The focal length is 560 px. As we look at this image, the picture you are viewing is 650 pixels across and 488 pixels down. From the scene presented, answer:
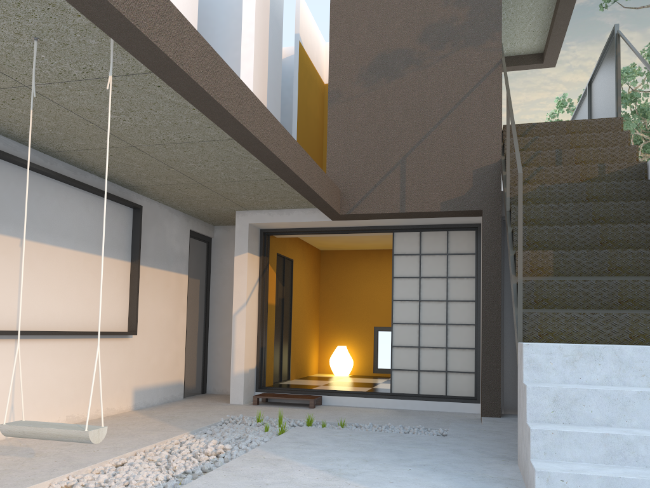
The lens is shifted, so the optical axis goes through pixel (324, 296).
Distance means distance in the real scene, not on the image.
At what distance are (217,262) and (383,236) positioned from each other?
235 centimetres

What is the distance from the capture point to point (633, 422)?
275 cm

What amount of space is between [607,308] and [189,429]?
327 cm

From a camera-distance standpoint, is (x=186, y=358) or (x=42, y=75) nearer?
(x=42, y=75)

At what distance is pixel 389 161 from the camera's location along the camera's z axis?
569 cm

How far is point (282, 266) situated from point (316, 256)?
5.40ft

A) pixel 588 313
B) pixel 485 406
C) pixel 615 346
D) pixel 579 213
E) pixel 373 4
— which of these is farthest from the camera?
pixel 373 4

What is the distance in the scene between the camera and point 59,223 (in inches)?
180

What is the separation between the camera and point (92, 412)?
5.02m

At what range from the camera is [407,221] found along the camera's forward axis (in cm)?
606

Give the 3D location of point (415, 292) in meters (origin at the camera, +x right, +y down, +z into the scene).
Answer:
(1.02, -0.05, 6.31)

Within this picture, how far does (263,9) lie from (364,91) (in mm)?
2032

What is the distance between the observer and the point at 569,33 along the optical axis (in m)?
16.9

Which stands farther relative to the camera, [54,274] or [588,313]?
[54,274]

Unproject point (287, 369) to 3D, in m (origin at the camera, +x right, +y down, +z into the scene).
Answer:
(-0.53, 1.01, 7.81)

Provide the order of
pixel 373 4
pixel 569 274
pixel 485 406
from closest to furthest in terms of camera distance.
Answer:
pixel 569 274 < pixel 485 406 < pixel 373 4

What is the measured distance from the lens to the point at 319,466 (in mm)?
3204

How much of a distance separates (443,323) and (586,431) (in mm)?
3592

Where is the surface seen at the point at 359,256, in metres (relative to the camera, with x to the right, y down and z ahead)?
(0.57, -0.67, 9.26)

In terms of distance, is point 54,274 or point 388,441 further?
point 54,274

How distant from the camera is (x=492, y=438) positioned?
4191 millimetres

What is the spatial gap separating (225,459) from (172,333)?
2904 mm

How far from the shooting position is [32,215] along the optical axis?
4.29 metres
